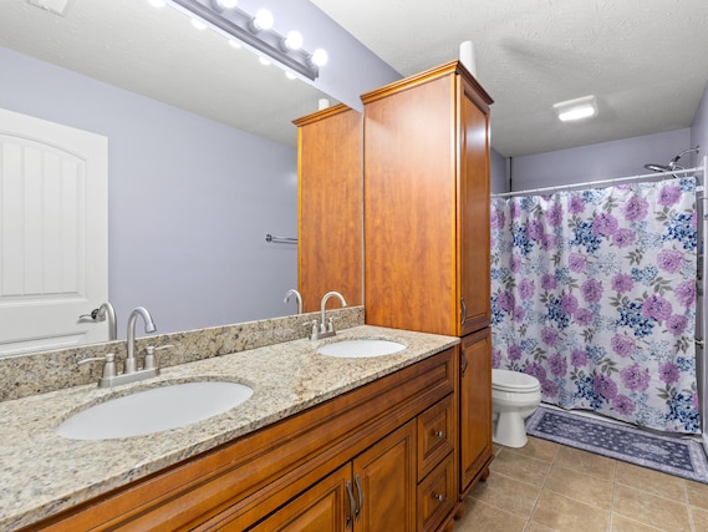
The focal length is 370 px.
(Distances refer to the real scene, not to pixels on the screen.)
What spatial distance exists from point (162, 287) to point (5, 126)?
548mm

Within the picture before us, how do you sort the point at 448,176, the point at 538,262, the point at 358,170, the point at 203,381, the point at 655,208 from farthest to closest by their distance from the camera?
the point at 538,262 > the point at 655,208 > the point at 358,170 > the point at 448,176 > the point at 203,381

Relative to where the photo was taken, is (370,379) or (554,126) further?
(554,126)

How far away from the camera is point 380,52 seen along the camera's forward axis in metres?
2.09

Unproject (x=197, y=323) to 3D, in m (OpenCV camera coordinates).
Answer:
(-0.54, 0.20, 1.27)

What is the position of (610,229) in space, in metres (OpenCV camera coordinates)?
(1.88, -0.26, 2.64)

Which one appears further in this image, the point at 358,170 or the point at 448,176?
the point at 358,170

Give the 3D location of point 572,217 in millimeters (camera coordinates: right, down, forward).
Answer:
(1705, -376, 2812)

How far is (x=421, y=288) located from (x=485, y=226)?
1.78ft

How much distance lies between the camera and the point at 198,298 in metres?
1.29

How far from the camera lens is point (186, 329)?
1.24 m

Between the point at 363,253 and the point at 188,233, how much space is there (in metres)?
0.92

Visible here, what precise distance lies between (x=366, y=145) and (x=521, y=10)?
3.14 feet

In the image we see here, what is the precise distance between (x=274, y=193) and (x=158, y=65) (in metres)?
0.58

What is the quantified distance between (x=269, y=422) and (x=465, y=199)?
131 centimetres

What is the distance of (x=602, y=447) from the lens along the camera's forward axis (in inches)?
90.0

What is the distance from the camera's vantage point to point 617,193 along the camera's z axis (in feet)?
8.55

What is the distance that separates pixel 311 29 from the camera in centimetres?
175

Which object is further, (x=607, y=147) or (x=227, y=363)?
(x=607, y=147)

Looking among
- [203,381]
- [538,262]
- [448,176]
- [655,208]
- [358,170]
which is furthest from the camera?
[538,262]

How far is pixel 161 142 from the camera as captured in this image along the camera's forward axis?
1196mm

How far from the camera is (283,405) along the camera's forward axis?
853mm

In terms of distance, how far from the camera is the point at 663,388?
2.43 metres
